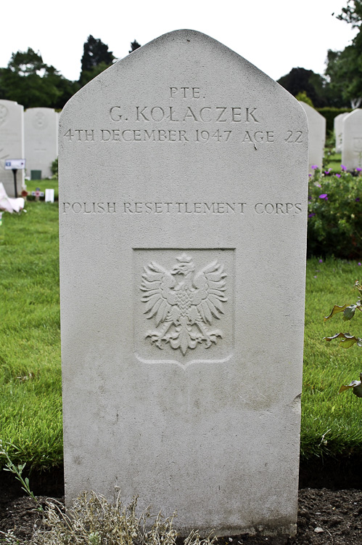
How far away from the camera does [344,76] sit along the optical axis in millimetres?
39656

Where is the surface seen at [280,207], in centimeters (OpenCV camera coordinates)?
(41, -27, 221)

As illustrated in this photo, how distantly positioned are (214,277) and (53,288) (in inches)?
126

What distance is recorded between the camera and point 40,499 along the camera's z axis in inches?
99.3

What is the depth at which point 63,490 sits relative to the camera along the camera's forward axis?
2.67m

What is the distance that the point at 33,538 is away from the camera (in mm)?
2006

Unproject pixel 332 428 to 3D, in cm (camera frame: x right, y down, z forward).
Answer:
(80, 82, 280)

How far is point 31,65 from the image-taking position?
4566cm

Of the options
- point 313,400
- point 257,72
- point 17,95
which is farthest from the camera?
point 17,95

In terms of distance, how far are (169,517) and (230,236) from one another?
1257 mm

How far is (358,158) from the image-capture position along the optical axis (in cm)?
1473

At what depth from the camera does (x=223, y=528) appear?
7.89ft

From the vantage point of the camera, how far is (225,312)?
7.57 ft

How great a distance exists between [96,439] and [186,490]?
462 mm

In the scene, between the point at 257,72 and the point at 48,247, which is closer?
the point at 257,72

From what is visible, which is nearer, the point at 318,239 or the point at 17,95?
the point at 318,239

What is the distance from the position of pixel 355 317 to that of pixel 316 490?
2099 millimetres

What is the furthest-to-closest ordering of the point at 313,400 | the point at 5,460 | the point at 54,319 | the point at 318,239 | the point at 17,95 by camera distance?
1. the point at 17,95
2. the point at 318,239
3. the point at 54,319
4. the point at 313,400
5. the point at 5,460

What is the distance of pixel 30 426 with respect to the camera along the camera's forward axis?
2.73 meters

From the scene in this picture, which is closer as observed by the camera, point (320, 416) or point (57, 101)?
point (320, 416)

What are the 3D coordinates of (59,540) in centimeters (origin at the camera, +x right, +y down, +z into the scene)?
(-44, 96, 191)

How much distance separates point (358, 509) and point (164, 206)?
168cm

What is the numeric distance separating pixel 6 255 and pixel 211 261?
15.2ft
